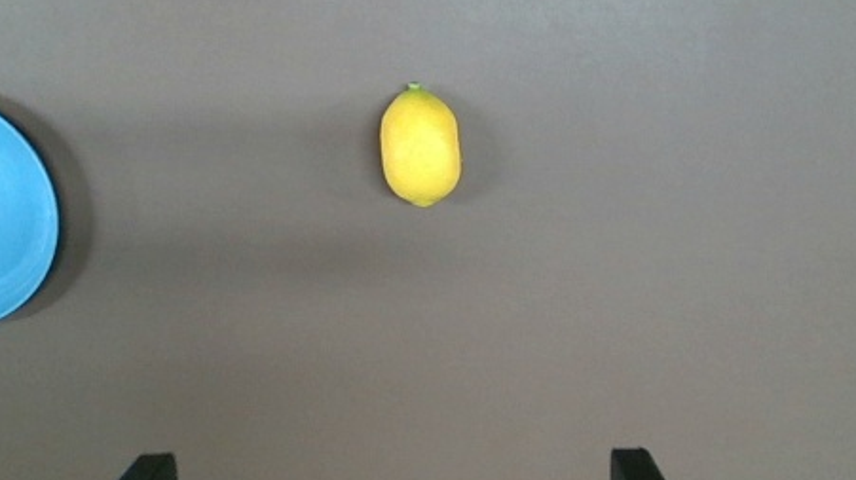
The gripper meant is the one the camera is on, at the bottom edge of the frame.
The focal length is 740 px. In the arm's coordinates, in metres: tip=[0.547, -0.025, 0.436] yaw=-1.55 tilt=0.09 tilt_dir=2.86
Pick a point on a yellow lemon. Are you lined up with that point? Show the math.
Yellow lemon: pixel (422, 150)
Going straight down, the gripper lands at: (438, 171)
Error right in the picture ≈ -0.012 m
Error up in the picture ≈ 0.016 m
Picture right, in the arm's axes = (cos(yaw), sin(yaw)) = (cos(-1.55), sin(-1.55)) = (0.021, -1.000)
Picture up, in the arm's axes = (-sin(yaw), cos(yaw)) = (1.000, 0.021)
Move = error right · picture right + error up · picture up = -0.012 · (0.021, -1.000) + 0.016 · (1.000, 0.021) = (0.016, 0.012) m
New position = tip + move = (0.547, -0.025) + (0.016, 0.012) = (0.563, -0.013) m
Length of the move = √(0.016² + 0.012²) = 0.02000 m
Lined up (within 0.02 m)? 0.02000 ≥ 0.02, so no
